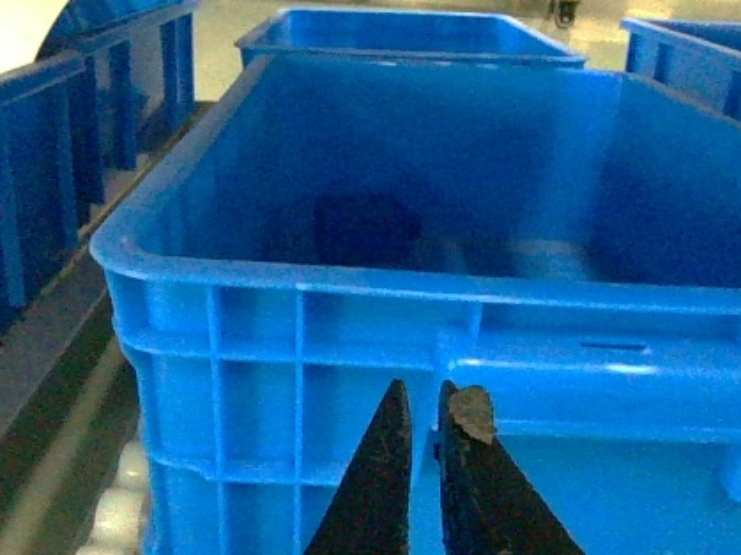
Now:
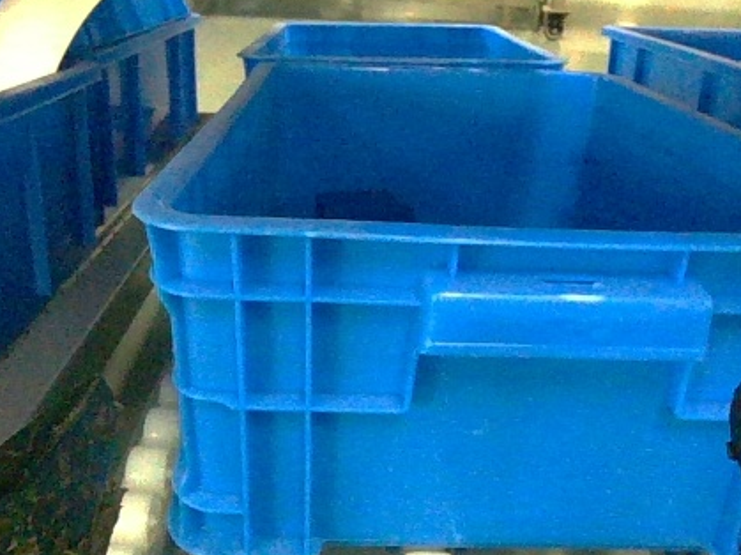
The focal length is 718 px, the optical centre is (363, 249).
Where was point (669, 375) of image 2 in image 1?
[722, 452]
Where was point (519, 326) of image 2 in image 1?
[552, 400]
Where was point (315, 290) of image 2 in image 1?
[308, 350]
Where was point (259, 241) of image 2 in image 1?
[241, 293]
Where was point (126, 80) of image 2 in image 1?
[115, 68]
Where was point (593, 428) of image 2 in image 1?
[630, 507]
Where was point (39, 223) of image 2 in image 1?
[12, 229]
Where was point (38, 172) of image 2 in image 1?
[10, 174]
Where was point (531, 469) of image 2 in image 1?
hidden
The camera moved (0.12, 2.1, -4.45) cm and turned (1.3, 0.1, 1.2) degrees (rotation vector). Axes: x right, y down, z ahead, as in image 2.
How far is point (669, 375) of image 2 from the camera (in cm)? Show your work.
Same point in image 1: (722, 452)
Lens distortion: small
Corrected for the turn = (722, 452) rotated by (-1.3, -0.1, -1.2) degrees = (727, 462)
Parallax in y = 462 - 375 = 87 px
Pixels from centre = 462 - 249 = 213 px
Depth = (focal length * move down - pixels from centre * move ahead) / parallax = (718 * 2.1 - 213 * (-4.45)) / 87 = (1507.8 - (-947.85)) / 87 = 2455.65 / 87 = 28.2 cm
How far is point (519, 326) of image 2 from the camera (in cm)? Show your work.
Same point in image 1: (552, 400)
Lens distortion: small
Corrected for the turn = (552, 400) rotated by (-1.3, -0.1, -1.2) degrees = (555, 413)
Parallax in y = 413 - 326 = 87 px
Pixels from centre = 413 - 249 = 164 px
Depth = (focal length * move down - pixels from centre * move ahead) / parallax = (718 * 2.1 - 164 * (-4.45)) / 87 = (1507.8 - (-729.8)) / 87 = 2237.6 / 87 = 25.7 cm
